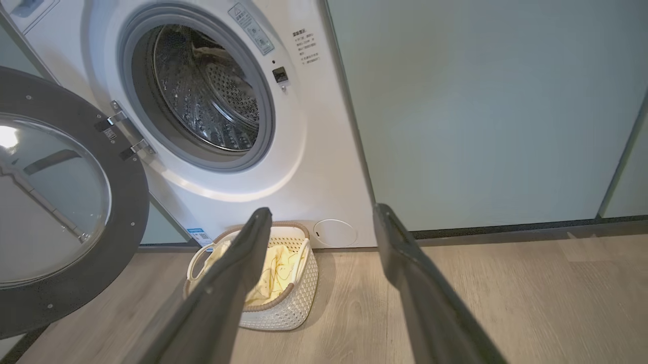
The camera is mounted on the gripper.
[INFO] the point at x=102, y=301 camera distance (cm): 87.4
[INFO] closest to lens, the point at x=433, y=317 or the basket at pixel x=299, y=304: point at x=433, y=317
[INFO] camera range to the point at x=590, y=252 (cm): 49.6
[INFO] camera distance the point at x=138, y=131 minus the point at x=306, y=39 (cm): 20.4
[INFO] the point at x=293, y=49 range from camera (cm): 37.5
[INFO] Euclidean the basket at pixel x=299, y=304–the point at x=590, y=252 (cm): 62.6
